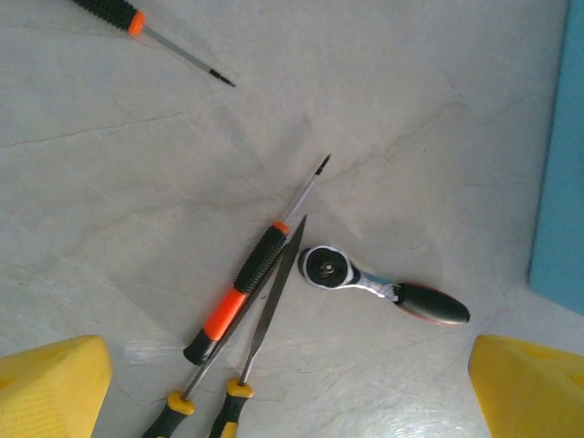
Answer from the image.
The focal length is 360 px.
From the lens, the orange-banded screwdriver at pixel (247, 285) is about 20.7 centimeters away.
For alignment with the orange-banded screwdriver at pixel (247, 285), the direction of travel is left.
To grasp the small dark-handled ratchet at pixel (389, 290), the jaws have to slide right.
Along the gripper's pointing direction, the small dark-handled ratchet at pixel (389, 290) lies ahead of the fingertips by 13.6 centimeters.
